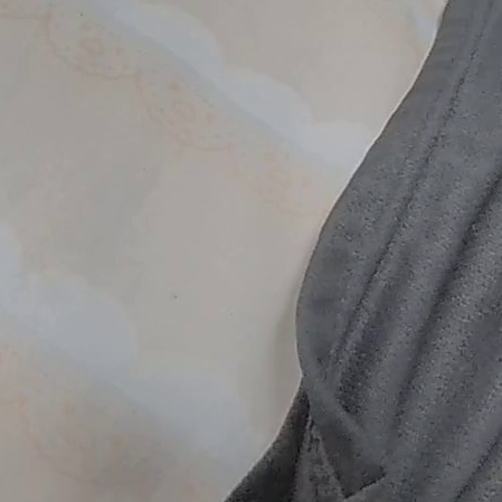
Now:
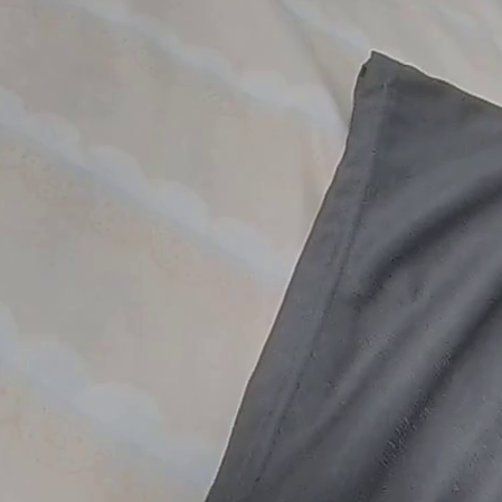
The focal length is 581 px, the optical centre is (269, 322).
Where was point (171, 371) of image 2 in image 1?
[230, 12]
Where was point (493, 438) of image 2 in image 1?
out of view
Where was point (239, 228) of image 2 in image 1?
out of view
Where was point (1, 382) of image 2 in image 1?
out of view
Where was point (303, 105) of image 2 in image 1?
out of view
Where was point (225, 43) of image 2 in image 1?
out of view
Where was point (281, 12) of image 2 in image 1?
out of view
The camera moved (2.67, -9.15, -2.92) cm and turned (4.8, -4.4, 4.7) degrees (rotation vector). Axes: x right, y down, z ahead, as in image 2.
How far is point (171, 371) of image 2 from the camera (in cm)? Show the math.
In image 1: (230, 12)
Lens distortion: too large to triangulate
Estimated depth ≈ 19.1 cm
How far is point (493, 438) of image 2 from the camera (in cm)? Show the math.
In image 1: out of view, so can't triangulate
Estimated depth ≈ 20.4 cm
